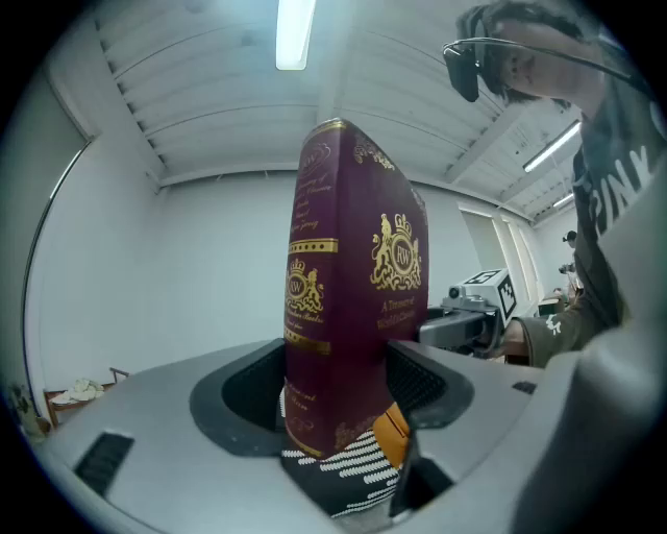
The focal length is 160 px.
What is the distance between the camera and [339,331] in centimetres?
8.3

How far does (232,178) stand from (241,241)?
32.97 inches

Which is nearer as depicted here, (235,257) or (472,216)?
(235,257)

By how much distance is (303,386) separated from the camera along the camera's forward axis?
0.085 meters

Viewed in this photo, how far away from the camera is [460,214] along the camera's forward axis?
2.010 m

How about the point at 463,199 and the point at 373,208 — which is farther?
the point at 463,199

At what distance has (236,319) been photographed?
1.112 meters

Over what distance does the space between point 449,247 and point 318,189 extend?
2.246 m

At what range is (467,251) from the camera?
1815 millimetres

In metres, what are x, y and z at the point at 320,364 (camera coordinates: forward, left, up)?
(0.080, 0.008, -0.056)

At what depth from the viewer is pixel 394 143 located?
4.815ft

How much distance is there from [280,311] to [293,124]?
5.566ft

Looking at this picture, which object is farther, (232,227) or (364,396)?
(232,227)

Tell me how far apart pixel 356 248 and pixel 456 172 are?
2.751 meters

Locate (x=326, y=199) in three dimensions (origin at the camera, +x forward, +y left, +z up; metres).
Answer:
(0.086, 0.005, 0.038)

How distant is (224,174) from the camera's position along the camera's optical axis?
1.462 meters

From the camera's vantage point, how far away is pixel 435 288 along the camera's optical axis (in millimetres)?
1561

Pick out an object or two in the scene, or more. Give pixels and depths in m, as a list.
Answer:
- book (349,302): 0.089 m
